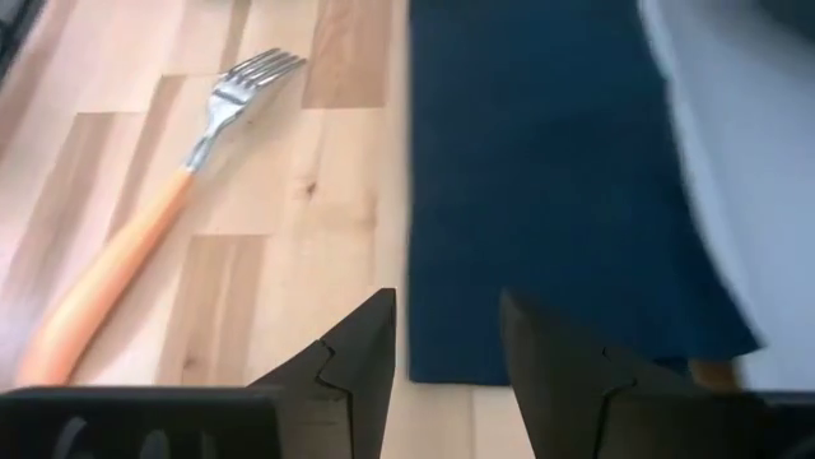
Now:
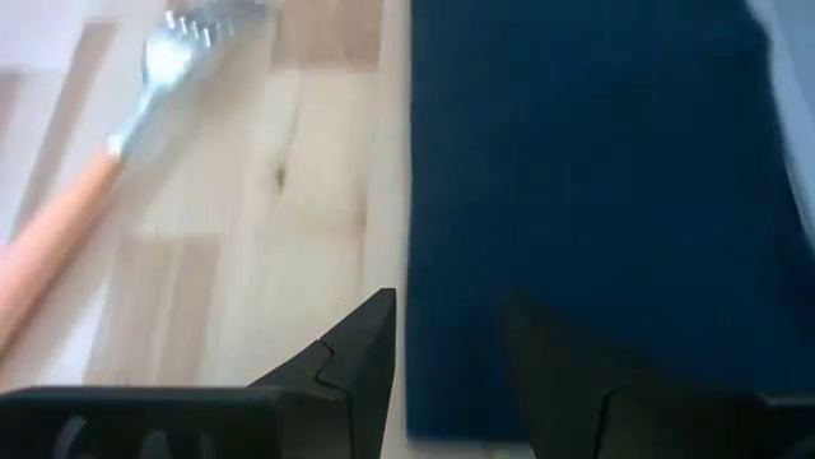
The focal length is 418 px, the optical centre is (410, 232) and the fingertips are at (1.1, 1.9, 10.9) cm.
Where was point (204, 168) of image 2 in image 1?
[253, 183]
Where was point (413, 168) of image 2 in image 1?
[412, 181]
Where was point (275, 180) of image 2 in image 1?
[307, 190]
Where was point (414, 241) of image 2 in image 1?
[413, 237]
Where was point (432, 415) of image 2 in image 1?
[427, 363]
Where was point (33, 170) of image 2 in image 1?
[123, 188]
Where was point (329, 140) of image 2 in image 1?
[347, 160]
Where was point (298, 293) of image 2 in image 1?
[325, 276]
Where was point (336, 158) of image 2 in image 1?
[353, 174]
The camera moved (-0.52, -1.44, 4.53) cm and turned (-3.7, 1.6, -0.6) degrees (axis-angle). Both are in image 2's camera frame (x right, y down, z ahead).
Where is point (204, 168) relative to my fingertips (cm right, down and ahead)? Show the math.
Same point in image 1: (253, 183)
Lens distortion: small
Without the rotation = (253, 183) rotated by (3.7, -1.6, 0.6) degrees = (239, 153)
Disparity in x = 239 - 204 = 35 px
Pixels from centre = 239 - 410 = -171 px
Depth = (focal length * move right - pixels from centre * move ahead) / disparity = (418 * (-0.52) - (-171) * 4.53) / 35 = (-217.36 - (-774.63)) / 35 = 557.27 / 35 = 15.9 cm
Right of the camera = (x - centre x) * depth / focal length = (204 - 410) * 15.9 / 418 = -7.8 cm
Down from the camera = (y - centre y) * depth / focal length = (168 - 232) * 15.9 / 418 = -2.4 cm
From the fingertips = (right, down, depth) - fingertips = (-7.8, -2.4, 15.9) - (1.1, 1.9, 10.9) = (-8.9, -4.3, 5.0) cm
Would the fingertips close on that exact spot? no
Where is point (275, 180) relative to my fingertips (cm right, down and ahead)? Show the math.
Same point in image 1: (307, 190)
Lens distortion: small
Without the rotation = (307, 190) rotated by (3.7, -1.6, 0.6) degrees = (294, 161)
Disparity in x = 294 - 275 = 19 px
Pixels from centre = 294 - 410 = -116 px
Depth = (focal length * move right - pixels from centre * move ahead) / disparity = (418 * (-0.52) - (-116) * 4.53) / 19 = (-217.36 - (-525.48)) / 19 = 308.12 / 19 = 16.2 cm
Right of the camera = (x - centre x) * depth / focal length = (275 - 410) * 16.2 / 418 = -5.2 cm
Down from the camera = (y - centre y) * depth / focal length = (180 - 232) * 16.2 / 418 = -2.0 cm
From the fingertips = (right, down, depth) - fingertips = (-5.2, -2.0, 16.2) - (1.1, 1.9, 10.9) = (-6.3, -3.9, 5.3) cm
Would the fingertips close on that exact spot? no
